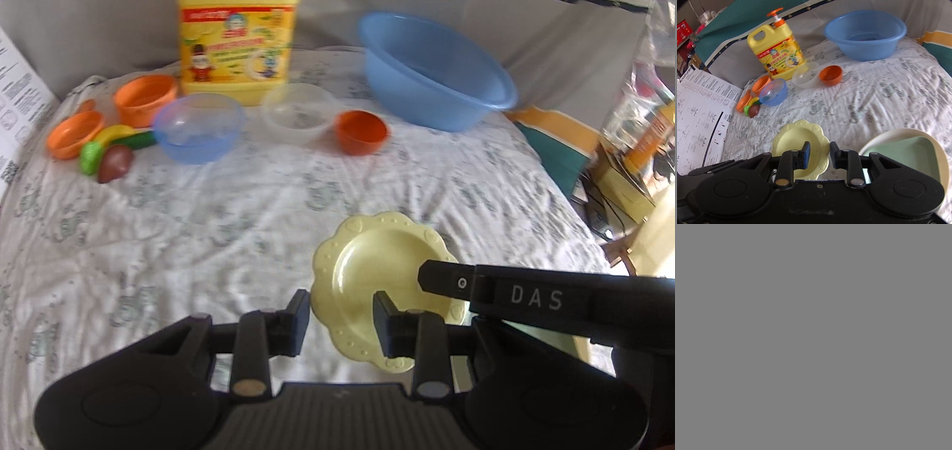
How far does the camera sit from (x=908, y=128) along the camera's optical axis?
18.8cm

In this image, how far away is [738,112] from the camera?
0.492m

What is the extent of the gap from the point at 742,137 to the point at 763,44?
325 millimetres

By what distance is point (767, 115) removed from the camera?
1.280ft

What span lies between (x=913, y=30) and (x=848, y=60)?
36.8 centimetres

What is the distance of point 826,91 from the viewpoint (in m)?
0.350

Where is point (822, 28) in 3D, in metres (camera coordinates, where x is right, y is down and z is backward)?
(0.012, -0.352, -0.450)

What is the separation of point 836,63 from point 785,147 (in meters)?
0.326

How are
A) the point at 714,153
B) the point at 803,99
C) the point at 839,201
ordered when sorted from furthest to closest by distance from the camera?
the point at 714,153 > the point at 803,99 > the point at 839,201

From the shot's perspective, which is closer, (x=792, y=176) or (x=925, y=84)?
(x=792, y=176)

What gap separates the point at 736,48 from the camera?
1.575ft

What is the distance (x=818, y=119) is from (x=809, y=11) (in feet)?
1.455

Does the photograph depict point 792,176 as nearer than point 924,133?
Yes

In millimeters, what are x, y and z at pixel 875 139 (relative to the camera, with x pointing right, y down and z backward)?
(98, 46, -207)

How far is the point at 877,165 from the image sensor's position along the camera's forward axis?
69 millimetres

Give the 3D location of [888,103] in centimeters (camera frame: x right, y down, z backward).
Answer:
(15.5, -2.3, -25.7)

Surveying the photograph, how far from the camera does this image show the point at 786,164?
2.97 inches

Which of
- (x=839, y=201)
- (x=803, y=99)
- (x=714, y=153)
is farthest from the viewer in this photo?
(x=714, y=153)

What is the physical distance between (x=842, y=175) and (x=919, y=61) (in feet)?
1.290

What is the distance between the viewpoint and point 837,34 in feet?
1.338

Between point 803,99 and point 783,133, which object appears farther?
point 803,99

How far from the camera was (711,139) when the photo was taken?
1.392 feet

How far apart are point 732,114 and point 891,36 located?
2.614 ft
